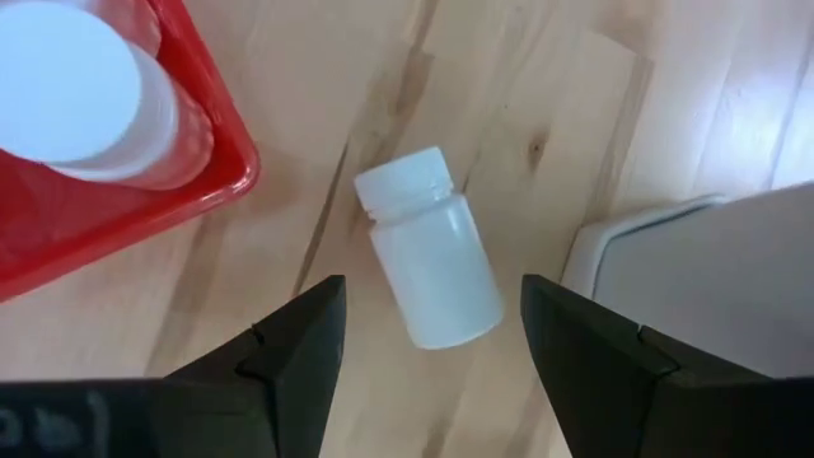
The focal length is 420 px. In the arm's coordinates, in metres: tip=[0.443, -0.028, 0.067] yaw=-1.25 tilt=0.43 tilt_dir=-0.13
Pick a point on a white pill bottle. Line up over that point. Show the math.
White pill bottle: pixel (430, 266)
Where the gripper would land: (412, 281)
Gap right in the picture ≈ 0.006 m
Gap up in the picture ≈ 0.005 m
Picture right, in the arm's axes = (cos(yaw), sin(yaw)) = (cos(-1.25), sin(-1.25)) = (0.315, -0.949)
Picture up, in the arm's axes = (-sin(yaw), cos(yaw)) = (0.949, 0.315)
Move = gap right × picture right + gap up × picture up = 0.006 × (0.315, -0.949) + 0.005 × (0.949, 0.315) = (0.007, -0.004) m
Target = tip + move = (0.443, -0.028) + (0.007, -0.004) = (0.450, -0.032) m
Distance to move = √(0.007² + (-0.004)²) = 0.008 m
Already lined up (within 0.02 m)? 0.008 < 0.02, so yes
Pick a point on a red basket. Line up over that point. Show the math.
Red basket: pixel (76, 216)
Where the gripper would land: (412, 281)
Gap right in the picture ≈ -0.121 m
Gap up in the picture ≈ 0.021 m
Picture right, in the arm's axes = (cos(yaw), sin(yaw)) = (cos(-1.25), sin(-1.25)) = (0.315, -0.949)
Picture up, in the arm's axes = (-sin(yaw), cos(yaw)) = (0.949, 0.315)
Move = gap right × picture right + gap up × picture up = -0.121 × (0.315, -0.949) + 0.021 × (0.949, 0.315) = (-0.018, 0.121) m
Target = tip + move = (0.443, -0.028) + (-0.018, 0.121) = (0.425, 0.093) m
Distance to move = √((-0.018)² + 0.121²) = 0.122 m
Already lined up (within 0.02 m)? 0.122 ≥ 0.02, so no
